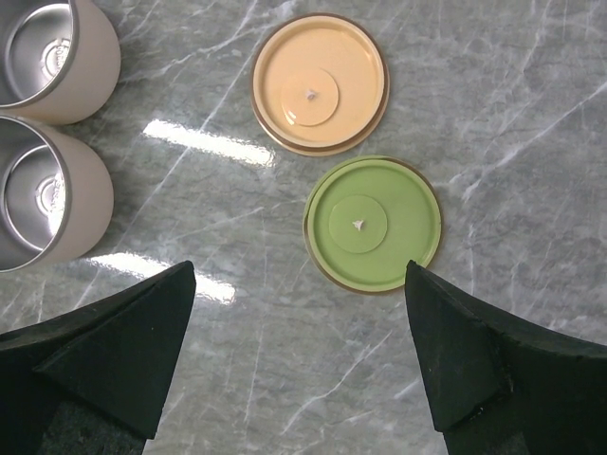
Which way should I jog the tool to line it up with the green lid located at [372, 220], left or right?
right
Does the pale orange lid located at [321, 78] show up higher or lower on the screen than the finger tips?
higher
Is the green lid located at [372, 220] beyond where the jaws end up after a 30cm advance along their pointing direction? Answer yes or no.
no
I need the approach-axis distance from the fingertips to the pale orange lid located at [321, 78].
about 203mm
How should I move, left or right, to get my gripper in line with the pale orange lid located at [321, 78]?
right
